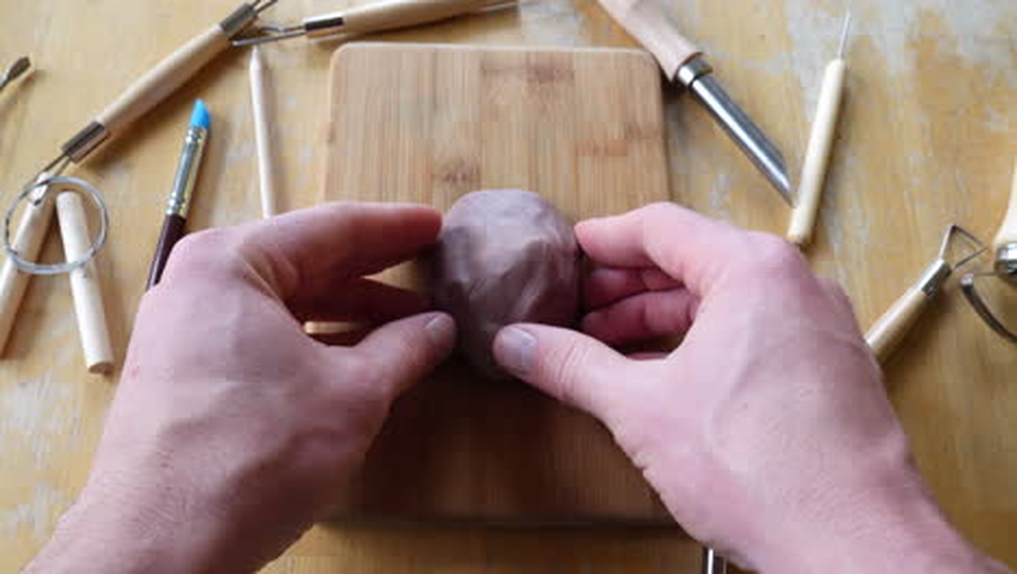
Hey, how wide's the bamboo cutting board at pixel 455,157, in millimeters? Reply in plain English. That'd be about 159 mm.
Find the true width of the needle tool at pixel 820,146. Report lengths in millimeters. Reply in plain English. Roughly 11 mm.
Give me the range from the camera to the lump of modeling clay at pixel 505,268. Report lengths in millimeters. Reply in plain English. It's roughly 457 mm from the lens.
